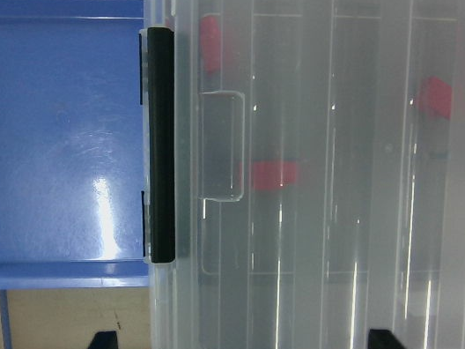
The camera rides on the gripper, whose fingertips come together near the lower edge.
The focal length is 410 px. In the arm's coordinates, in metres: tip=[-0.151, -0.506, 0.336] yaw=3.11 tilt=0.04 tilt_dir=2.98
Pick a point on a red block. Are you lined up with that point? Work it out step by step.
Red block: at (210, 33)
Going straight down, the gripper lands at: (211, 204)
Gap right in the image: about -0.006 m
Gap up in the image: about 0.158 m
Image right, in the arm's axes = (cos(yaw), sin(yaw)) = (cos(3.11), sin(3.11)) = (-1.000, 0.032)
Image up, in the arm's axes = (-sin(yaw), cos(yaw)) = (-0.032, -1.000)
Move = gap right * image right + gap up * image up = -0.006 * (-1.000, 0.032) + 0.158 * (-0.032, -1.000) = (0.001, -0.158) m
New position = tip + move = (-0.151, -0.506) + (0.001, -0.158) = (-0.150, -0.664) m
Length of the move = sqrt(0.001^2 + (-0.158)^2) = 0.158 m
Lined up (within 0.02 m)? 0.158 >= 0.02, so no
